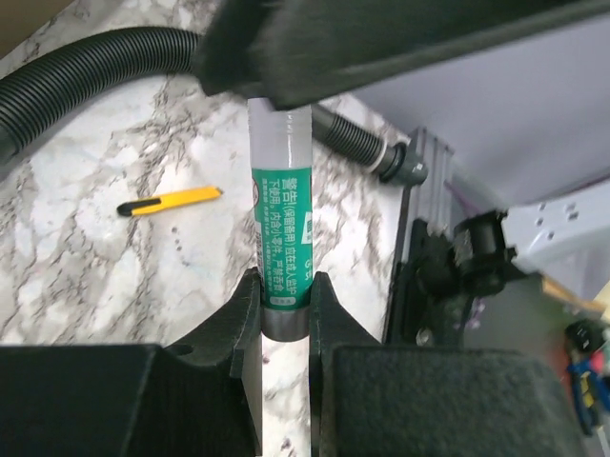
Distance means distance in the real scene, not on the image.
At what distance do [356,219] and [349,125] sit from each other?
130 millimetres

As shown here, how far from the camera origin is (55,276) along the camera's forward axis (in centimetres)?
30.1

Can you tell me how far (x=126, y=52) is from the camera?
371 mm

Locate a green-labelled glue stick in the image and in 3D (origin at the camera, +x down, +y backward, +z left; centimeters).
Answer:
(283, 228), at (-0.1, -11.8, 0.8)

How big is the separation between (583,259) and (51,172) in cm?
97.7

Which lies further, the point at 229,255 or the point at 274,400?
the point at 229,255

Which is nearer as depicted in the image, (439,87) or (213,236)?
(213,236)

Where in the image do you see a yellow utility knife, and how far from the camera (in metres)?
(170, 201), 0.370 metres

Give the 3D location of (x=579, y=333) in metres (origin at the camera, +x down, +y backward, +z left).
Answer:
(0.186, -0.681, -0.501)

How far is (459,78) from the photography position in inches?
23.53

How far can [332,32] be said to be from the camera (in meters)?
0.069

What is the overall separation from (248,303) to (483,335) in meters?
0.553

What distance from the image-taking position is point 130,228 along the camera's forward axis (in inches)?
13.69

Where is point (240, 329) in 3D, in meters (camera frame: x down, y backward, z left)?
(0.023, -0.088, 0.016)

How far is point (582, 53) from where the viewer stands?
0.524m

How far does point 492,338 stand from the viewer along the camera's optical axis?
57.0 cm

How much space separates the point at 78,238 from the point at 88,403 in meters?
0.343

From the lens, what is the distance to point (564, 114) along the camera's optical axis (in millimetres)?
601
